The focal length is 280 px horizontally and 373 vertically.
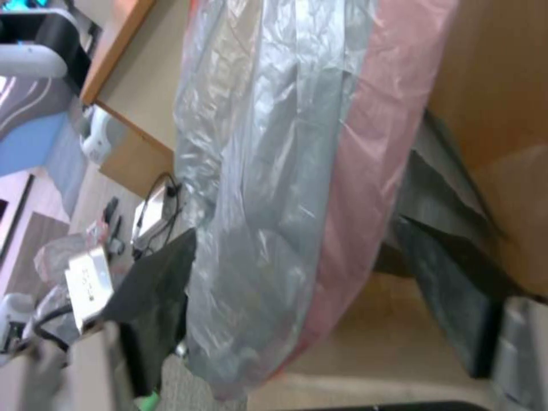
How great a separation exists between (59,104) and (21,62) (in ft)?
14.31

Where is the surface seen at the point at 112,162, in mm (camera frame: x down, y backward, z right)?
(-130, -1123, -660)

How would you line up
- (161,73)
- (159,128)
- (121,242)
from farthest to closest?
(121,242) → (159,128) → (161,73)

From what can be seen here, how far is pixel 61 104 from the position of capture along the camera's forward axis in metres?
4.84

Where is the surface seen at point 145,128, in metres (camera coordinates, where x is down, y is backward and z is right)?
(-0.102, -0.491, -0.229)

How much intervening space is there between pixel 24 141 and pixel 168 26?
5718mm

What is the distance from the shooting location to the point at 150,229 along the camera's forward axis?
1.10m

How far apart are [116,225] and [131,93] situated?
47.63 inches

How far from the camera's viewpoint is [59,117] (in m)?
4.83

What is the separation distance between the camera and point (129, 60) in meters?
0.39

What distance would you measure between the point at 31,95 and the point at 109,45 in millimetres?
5775

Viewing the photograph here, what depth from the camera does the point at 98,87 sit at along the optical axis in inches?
16.17

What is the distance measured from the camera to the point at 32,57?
1.35 m

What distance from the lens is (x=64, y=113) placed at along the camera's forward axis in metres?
4.92

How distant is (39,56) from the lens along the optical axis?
1354 mm

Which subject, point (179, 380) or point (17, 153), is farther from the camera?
point (17, 153)

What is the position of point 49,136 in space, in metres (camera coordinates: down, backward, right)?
(-0.876, -4.644, -3.783)

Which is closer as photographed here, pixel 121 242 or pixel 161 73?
pixel 161 73

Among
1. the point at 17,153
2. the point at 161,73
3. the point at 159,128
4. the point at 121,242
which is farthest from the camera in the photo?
the point at 17,153

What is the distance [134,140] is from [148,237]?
295 mm

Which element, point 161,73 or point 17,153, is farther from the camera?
point 17,153

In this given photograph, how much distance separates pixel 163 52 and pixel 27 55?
1.47m

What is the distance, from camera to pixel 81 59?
5.096 ft
